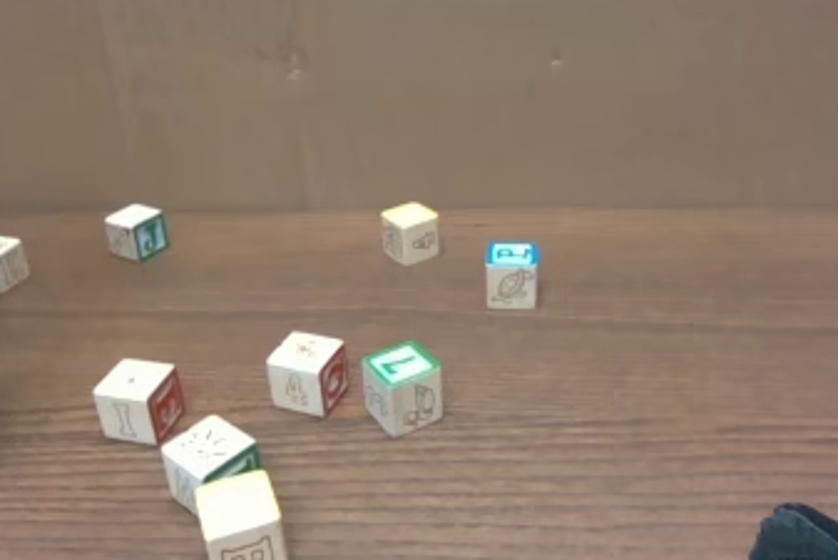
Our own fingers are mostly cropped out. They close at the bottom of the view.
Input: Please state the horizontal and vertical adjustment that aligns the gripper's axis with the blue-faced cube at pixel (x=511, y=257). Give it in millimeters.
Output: To center the blue-faced cube at pixel (x=511, y=257) on the tool axis, the gripper moves 82 millimeters to the right and 136 millimeters down.
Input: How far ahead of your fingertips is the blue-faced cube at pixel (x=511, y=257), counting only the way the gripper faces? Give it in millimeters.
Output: Along the gripper's pointing direction, the blue-faced cube at pixel (x=511, y=257) lies ahead of the fingertips by 365 millimeters.
